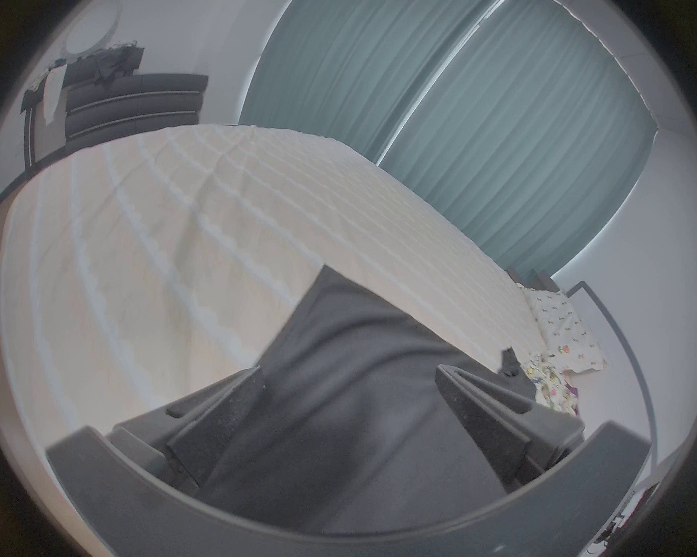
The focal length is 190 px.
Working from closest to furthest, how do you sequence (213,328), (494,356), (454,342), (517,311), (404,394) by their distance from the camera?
(213,328) → (404,394) → (454,342) → (494,356) → (517,311)

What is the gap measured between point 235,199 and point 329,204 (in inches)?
7.45

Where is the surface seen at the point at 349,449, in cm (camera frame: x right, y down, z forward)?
(0.1, 14.0, 12.1)

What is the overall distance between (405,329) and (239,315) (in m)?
0.199

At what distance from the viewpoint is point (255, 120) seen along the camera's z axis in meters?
1.421

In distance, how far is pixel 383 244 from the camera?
37.8 centimetres

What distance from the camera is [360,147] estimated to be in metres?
1.281

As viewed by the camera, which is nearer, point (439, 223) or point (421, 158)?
point (439, 223)

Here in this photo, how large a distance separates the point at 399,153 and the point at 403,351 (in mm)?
1468

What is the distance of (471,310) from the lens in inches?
15.85

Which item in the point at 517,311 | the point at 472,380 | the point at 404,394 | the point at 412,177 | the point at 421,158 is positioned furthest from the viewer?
the point at 412,177

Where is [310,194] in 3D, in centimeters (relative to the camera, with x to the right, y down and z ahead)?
(-7.8, -17.6, 37.0)

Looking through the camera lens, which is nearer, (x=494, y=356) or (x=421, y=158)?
(x=494, y=356)

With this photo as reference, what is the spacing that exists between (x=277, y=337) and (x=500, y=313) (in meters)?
0.685

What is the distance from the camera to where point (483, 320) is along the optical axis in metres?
0.408

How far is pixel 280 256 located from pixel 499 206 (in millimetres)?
1604

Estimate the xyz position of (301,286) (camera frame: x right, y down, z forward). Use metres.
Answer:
(-0.054, 0.009, 0.215)

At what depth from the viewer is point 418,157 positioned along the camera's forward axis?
1.188m

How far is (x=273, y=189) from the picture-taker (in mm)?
317

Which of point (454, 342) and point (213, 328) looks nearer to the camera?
point (213, 328)

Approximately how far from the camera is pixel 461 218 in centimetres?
129.9

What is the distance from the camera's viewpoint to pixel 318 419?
129 mm

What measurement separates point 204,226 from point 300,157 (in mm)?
439
